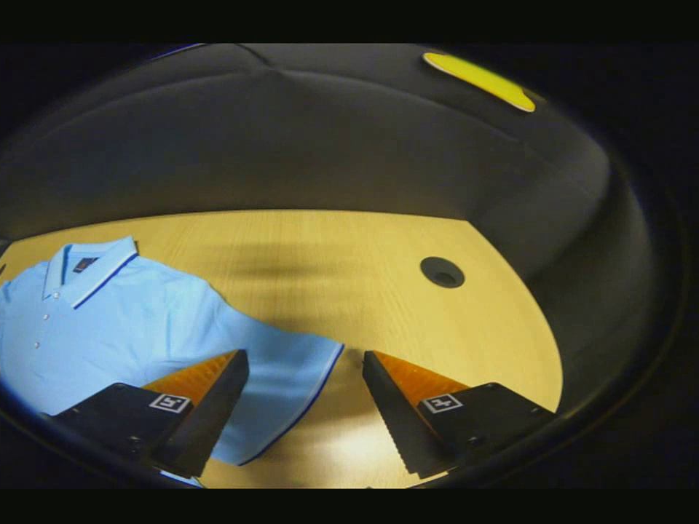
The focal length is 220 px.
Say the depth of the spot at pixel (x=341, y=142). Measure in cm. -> 22.3 cm
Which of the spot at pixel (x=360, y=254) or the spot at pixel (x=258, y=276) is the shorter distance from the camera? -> the spot at pixel (x=258, y=276)
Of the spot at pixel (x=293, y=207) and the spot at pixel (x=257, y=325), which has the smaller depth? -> the spot at pixel (x=257, y=325)
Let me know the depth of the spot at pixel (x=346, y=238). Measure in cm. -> 27.9 cm
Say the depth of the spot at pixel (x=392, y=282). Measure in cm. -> 23.4 cm
